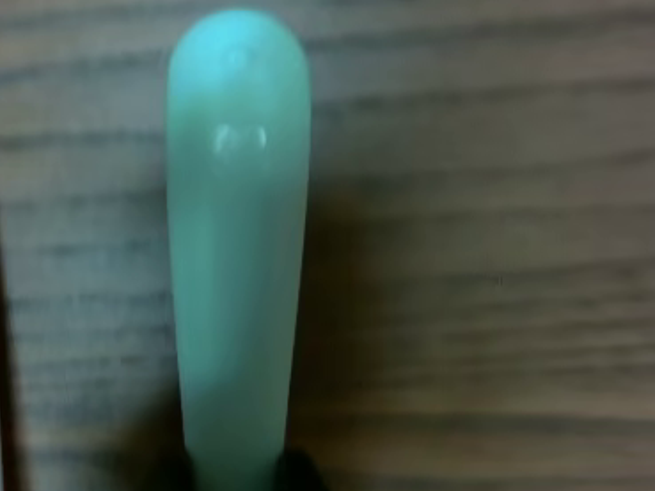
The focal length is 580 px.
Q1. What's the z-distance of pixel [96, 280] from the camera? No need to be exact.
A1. approximately 9 cm

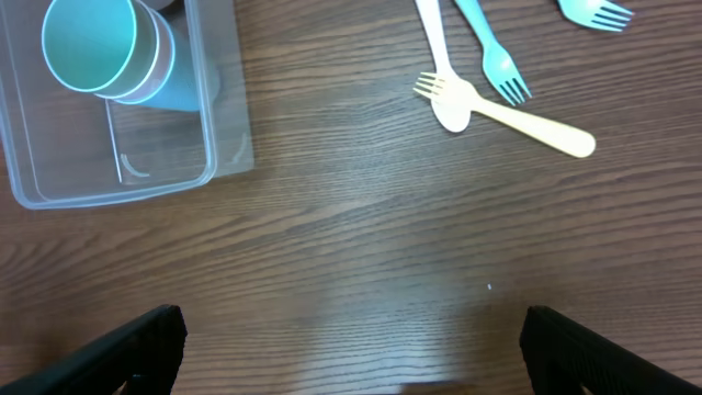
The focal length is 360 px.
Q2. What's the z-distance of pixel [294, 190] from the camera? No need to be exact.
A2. approximately 35 cm

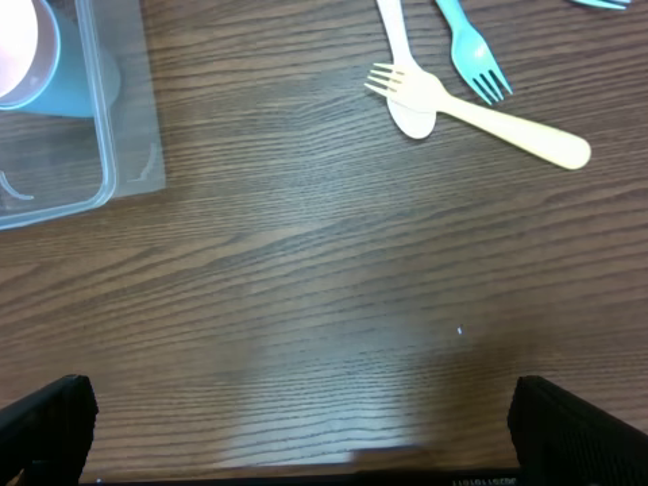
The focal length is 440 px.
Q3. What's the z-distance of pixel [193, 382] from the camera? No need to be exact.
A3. approximately 36 cm

